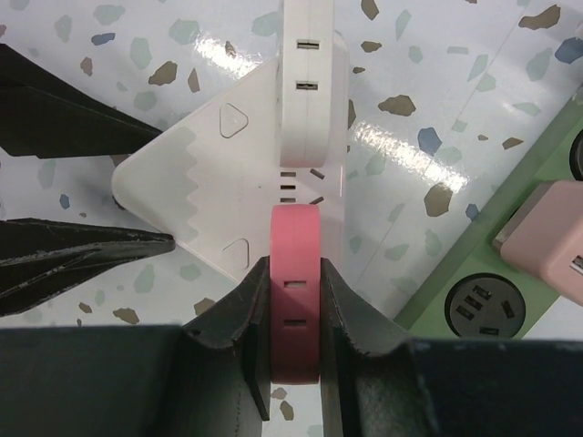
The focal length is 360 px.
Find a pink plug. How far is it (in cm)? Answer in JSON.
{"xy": [295, 309], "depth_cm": 11.3}
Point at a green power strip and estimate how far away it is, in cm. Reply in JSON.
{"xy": [474, 273], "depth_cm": 17.4}
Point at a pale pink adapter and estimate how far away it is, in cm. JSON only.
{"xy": [547, 237], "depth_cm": 13.0}
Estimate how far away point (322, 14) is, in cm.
11.4
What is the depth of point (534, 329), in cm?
19.9
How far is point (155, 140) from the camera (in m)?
0.17
